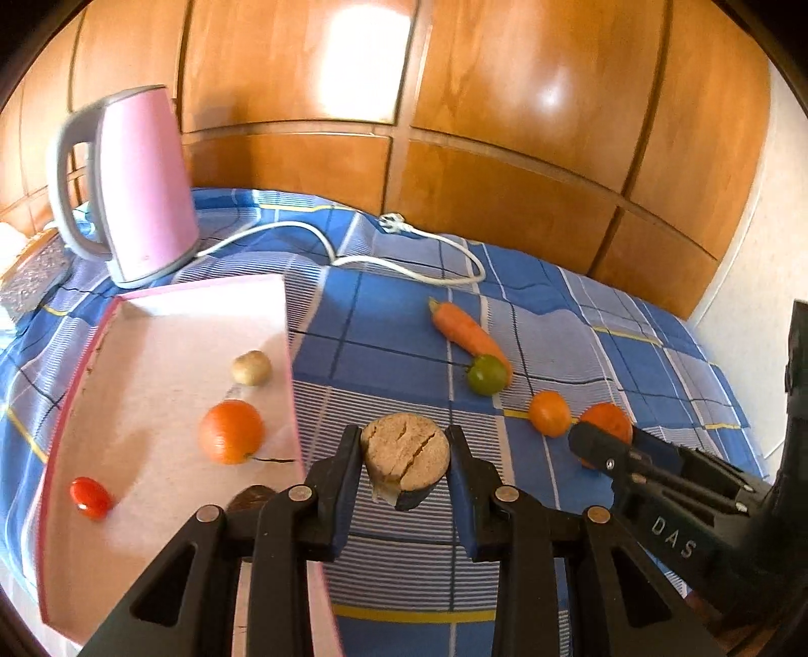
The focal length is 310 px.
**After mirroring the image left-to-right, would the large orange at (609, 418) sit to the right or left of the green tomato at (486, 374)?**
left

**Hit the small orange fruit at (549, 414) from its right side, as seen in the image: would it move toward the picture's middle?**
yes

**If the green tomato at (486, 374) and the large orange at (609, 418) exchange spots in this image, where does the green tomato at (486, 374) sit relative to the large orange at (609, 418), right or left?**
right

